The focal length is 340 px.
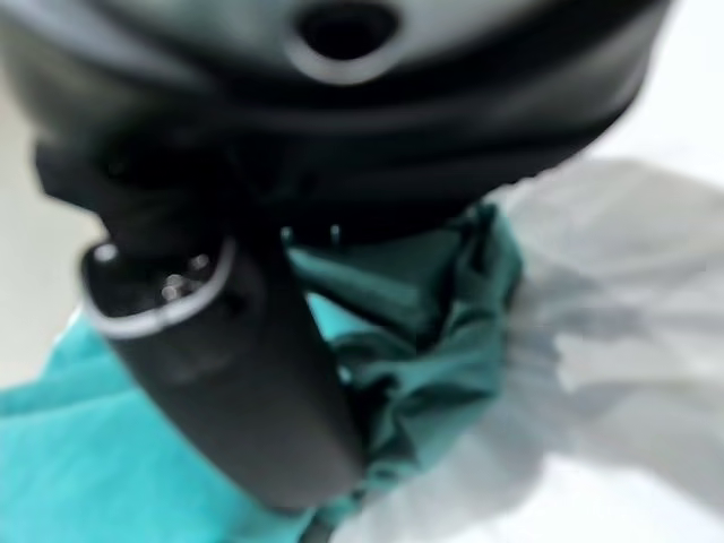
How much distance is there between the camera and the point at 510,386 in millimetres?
121

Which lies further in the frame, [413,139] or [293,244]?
[293,244]

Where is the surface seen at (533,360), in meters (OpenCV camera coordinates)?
(0.061, 0.027, 0.120)

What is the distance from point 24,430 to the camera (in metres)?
0.131

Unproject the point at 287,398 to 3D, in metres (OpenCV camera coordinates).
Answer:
(-0.015, 0.024, 0.070)

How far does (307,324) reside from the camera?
0.242ft

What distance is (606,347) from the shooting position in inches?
4.24

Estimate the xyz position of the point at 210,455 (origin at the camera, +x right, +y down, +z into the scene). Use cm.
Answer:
(-3.2, 3.7, 7.3)

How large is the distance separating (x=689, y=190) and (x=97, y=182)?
0.516 feet

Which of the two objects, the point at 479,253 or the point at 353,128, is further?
the point at 479,253

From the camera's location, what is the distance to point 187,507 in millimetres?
125

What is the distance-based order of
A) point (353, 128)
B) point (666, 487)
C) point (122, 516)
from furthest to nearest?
point (122, 516)
point (666, 487)
point (353, 128)

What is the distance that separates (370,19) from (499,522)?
0.140 metres

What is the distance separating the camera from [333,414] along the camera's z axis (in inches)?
3.16

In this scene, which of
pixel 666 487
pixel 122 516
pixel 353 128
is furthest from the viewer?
pixel 122 516

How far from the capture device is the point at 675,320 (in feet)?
0.332

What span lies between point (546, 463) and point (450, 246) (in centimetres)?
7.8

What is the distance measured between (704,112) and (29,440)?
267 mm

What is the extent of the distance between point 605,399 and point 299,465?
0.094 m

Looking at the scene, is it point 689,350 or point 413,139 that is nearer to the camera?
point 413,139

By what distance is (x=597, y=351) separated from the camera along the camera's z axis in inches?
4.28

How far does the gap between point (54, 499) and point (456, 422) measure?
0.151 meters

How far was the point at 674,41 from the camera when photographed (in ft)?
0.401
